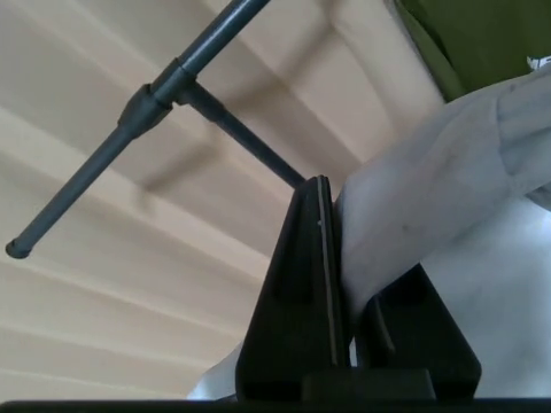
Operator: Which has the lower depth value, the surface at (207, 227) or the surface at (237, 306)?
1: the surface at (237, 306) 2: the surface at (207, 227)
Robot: 2: the surface at (207, 227)
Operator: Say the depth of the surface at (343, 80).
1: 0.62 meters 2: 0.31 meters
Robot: 1: 0.62 meters
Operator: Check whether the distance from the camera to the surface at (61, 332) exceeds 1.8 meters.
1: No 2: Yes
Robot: 1: No
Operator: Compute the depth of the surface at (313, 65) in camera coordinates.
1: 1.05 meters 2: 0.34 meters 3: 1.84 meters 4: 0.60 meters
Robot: 4: 0.60 meters
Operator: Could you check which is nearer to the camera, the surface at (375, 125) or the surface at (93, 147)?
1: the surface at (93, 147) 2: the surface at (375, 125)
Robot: 1: the surface at (93, 147)
